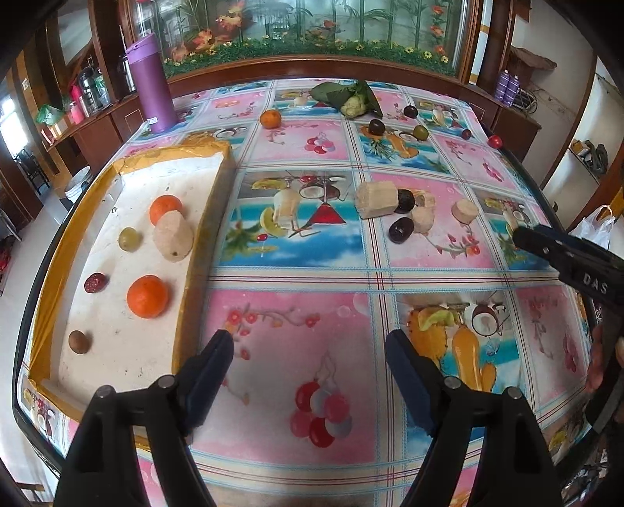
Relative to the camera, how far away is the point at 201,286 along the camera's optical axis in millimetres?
164

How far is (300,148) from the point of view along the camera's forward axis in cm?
28.0

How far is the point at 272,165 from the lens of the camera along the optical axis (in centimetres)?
25.9

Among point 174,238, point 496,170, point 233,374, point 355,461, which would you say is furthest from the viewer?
point 496,170

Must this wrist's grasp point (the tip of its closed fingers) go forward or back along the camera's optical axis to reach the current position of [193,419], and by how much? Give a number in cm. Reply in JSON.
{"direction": "back", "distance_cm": 6.9}

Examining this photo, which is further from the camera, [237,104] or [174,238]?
[237,104]

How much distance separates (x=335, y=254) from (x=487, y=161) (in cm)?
35.0

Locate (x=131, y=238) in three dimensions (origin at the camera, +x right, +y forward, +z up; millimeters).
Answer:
(-176, 190, 30)

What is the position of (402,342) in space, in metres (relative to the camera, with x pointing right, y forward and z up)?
(0.042, 0.098, -0.033)

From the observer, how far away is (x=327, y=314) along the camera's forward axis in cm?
16.9

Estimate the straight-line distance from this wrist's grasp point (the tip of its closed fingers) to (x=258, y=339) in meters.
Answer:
0.047

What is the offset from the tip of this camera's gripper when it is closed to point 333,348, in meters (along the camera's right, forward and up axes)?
(0.017, 0.025, -0.019)

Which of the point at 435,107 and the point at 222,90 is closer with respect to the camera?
the point at 435,107

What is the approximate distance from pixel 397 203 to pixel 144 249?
0.814 ft

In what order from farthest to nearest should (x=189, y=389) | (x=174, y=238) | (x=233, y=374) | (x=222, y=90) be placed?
(x=222, y=90)
(x=174, y=238)
(x=233, y=374)
(x=189, y=389)

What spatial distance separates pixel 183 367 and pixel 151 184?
0.897ft

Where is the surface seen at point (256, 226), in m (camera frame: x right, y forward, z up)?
(-0.048, 0.213, 0.039)

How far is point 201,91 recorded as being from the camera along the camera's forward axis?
1.401 ft

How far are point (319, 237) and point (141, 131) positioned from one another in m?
0.484

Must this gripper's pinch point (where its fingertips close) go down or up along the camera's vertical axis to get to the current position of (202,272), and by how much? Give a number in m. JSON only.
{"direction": "up", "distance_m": 0.032}

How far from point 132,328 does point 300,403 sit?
0.148m

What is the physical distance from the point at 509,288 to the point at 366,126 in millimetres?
308

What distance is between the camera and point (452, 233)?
8.24 inches

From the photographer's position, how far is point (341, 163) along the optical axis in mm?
260

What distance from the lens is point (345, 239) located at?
0.204 m

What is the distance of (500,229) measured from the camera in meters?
0.214
